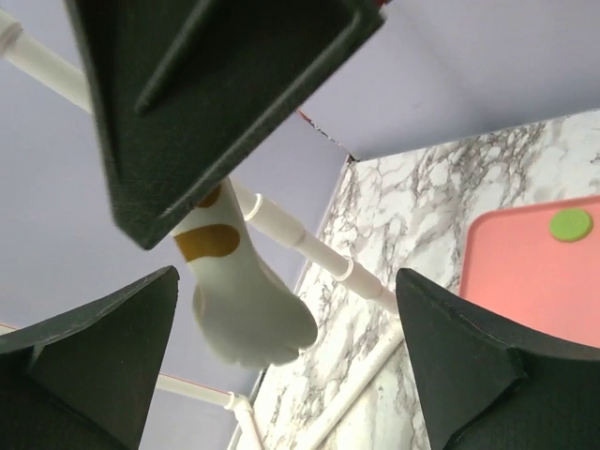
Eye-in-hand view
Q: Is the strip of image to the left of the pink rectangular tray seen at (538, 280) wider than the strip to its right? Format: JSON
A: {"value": "yes"}
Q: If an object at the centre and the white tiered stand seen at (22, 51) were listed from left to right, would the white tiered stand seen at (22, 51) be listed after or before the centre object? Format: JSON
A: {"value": "before"}
